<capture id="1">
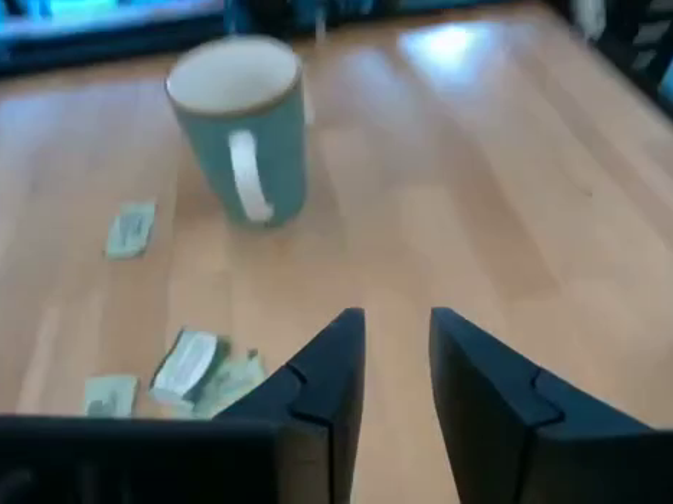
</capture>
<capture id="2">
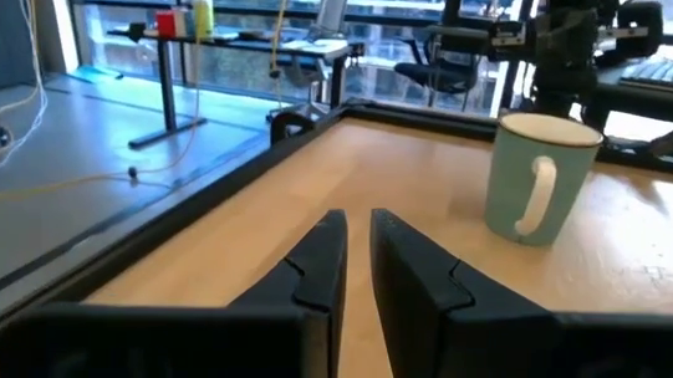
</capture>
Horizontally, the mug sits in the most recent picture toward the right.
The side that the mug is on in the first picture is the left.
